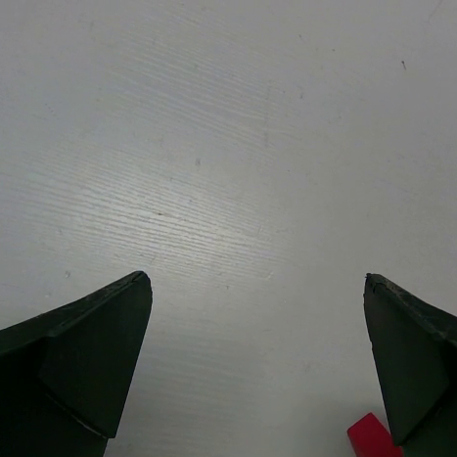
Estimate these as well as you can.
Prompt: What's the depth to the red block? Tell me briefly.
Response: Close to 32.0 cm.

Prompt: With respect to the gripper, is the red block located on the left or on the right? Tell me briefly.
Response: Right for the red block.

